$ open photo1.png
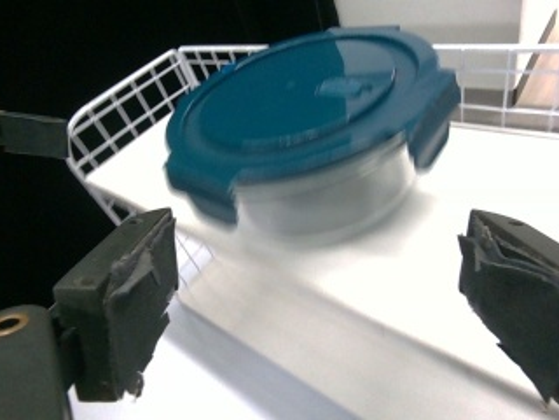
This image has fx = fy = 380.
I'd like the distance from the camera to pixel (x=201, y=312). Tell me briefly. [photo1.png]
About 444 millimeters.
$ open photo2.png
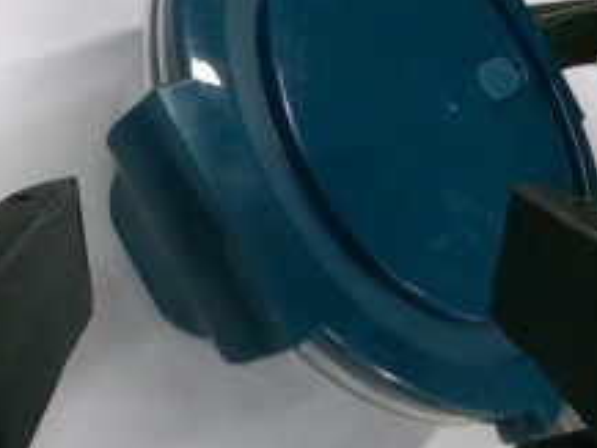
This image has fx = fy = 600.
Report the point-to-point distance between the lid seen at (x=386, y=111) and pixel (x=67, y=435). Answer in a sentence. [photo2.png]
I get 103 millimeters.
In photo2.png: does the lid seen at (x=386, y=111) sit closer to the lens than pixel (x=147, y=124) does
No
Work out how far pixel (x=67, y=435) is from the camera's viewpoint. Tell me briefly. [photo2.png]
133 millimeters or so.
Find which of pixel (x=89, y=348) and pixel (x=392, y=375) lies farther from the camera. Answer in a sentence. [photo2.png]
The farther one is pixel (x=89, y=348).
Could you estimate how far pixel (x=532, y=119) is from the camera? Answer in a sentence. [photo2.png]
The camera is 174 millimeters from pixel (x=532, y=119).
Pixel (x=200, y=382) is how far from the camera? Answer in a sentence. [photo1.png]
I'd estimate 393 millimeters.
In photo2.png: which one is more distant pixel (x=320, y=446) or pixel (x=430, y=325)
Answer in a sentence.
Pixel (x=320, y=446) is further.
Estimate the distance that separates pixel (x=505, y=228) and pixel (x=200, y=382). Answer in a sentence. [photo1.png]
That's roughly 380 millimeters.
